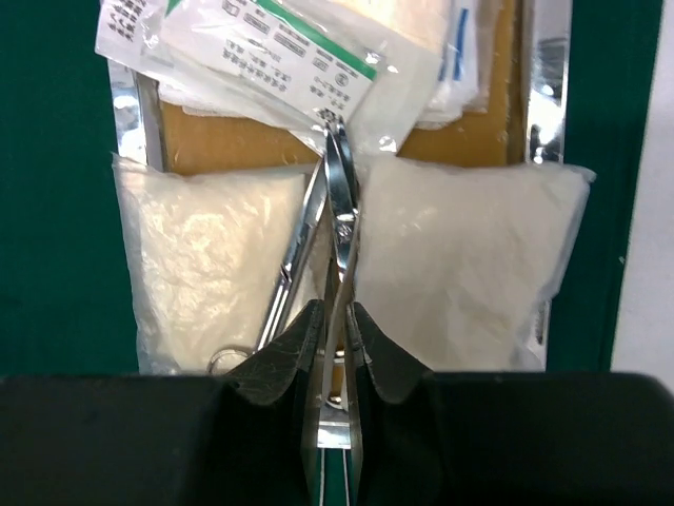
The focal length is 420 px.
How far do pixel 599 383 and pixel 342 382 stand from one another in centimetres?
17.6

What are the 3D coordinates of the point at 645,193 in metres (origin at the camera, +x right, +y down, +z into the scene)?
(0.130, -0.024, 0.171)

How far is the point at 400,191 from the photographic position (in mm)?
163

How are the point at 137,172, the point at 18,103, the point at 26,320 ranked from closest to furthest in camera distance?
the point at 137,172 → the point at 18,103 → the point at 26,320

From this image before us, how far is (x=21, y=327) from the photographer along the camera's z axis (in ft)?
0.764

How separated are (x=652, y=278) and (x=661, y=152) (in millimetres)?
54

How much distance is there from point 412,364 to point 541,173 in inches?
4.15

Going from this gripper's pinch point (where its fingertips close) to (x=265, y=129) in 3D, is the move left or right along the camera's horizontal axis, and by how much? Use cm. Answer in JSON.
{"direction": "left", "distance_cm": 2.8}

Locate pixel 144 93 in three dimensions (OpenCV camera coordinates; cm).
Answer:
(-8.5, -7.1, 18.4)

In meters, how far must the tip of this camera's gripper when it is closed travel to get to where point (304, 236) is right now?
0.047

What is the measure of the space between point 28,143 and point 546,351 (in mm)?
268

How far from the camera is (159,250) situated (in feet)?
0.613

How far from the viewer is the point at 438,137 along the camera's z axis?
17.5 centimetres

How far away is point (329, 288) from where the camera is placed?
193mm

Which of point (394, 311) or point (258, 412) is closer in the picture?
point (258, 412)

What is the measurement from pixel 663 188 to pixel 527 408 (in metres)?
0.188

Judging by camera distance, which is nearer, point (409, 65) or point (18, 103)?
point (409, 65)

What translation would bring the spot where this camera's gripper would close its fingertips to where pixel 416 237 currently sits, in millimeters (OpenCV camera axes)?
(34, -24, 10)

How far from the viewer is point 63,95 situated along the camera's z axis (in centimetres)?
20.1

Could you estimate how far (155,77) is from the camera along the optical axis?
0.568 ft

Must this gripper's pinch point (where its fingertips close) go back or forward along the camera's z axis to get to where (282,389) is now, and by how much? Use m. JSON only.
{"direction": "back", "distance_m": 0.078}

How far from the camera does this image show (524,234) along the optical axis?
0.153 meters

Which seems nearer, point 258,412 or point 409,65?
point 258,412

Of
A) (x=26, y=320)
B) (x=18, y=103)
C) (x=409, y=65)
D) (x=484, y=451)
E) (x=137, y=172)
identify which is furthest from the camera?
(x=26, y=320)

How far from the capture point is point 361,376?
0.080 meters

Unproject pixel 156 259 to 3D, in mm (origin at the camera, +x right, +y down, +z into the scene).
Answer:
(-81, 4, 188)

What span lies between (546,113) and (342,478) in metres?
0.201
